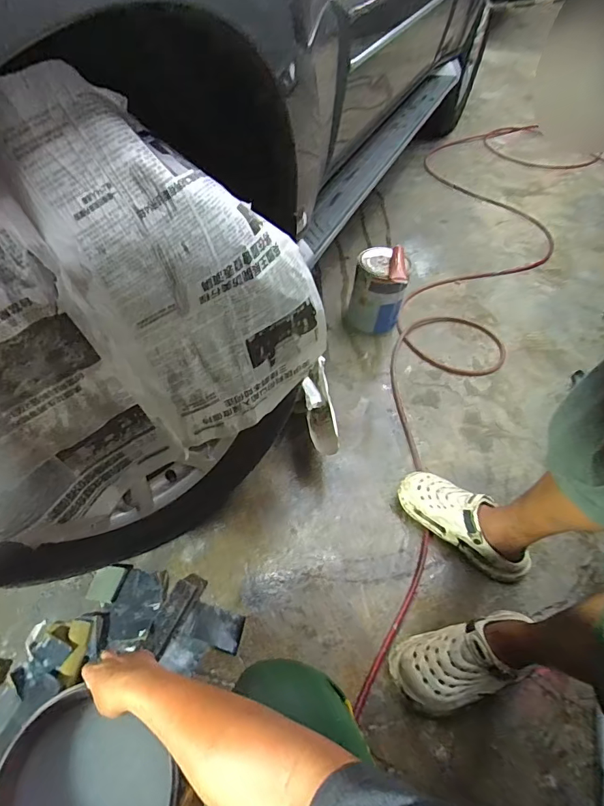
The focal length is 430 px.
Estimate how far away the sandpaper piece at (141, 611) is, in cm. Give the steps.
Opposite edges: (152, 572), (114, 647)
Actual size ~ 17.1 cm
Size in pixels = sqrt((152 - 114)**2 + (647 - 572)**2) = 84 px
Depth = focal length * actual size / size in pixels = 430 * 17.1 / 84 = 87.5 cm
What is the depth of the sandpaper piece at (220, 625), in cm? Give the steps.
Opposite edges: (190, 619), (241, 638)
Actual size ~ 10.9 cm
Size in pixels = sqrt((241 - 190)**2 + (638 - 619)**2) = 54 px
Depth = focal length * actual size / size in pixels = 430 * 10.9 / 54 = 86.8 cm
